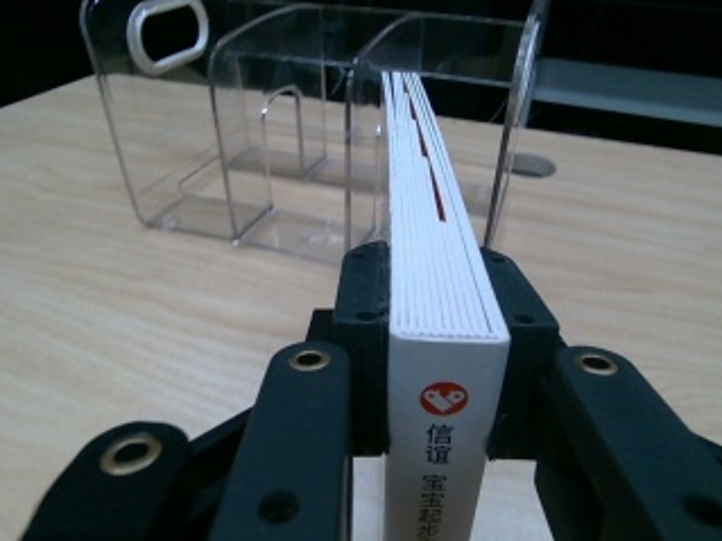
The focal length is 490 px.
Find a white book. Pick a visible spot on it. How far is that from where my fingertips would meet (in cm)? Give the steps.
Where the fingertips would meet: at (422, 297), depth: about 11.2 cm
White book: at (449, 340), depth: about 7.0 cm
Forward = object depth - fingertip depth = 7.0 - 11.2 = -4.2 cm
Right of the fingertips: about 0.0 cm
Down from the fingertips: about 0.4 cm
Distance = sqrt(forward^2 + right^2 + down^2) = sqrt((-4.2)^2 + 0.0^2 + 0.4^2) = 4.2 cm
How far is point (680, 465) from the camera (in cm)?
5.4
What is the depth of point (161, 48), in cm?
32.6
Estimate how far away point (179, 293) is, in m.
0.290
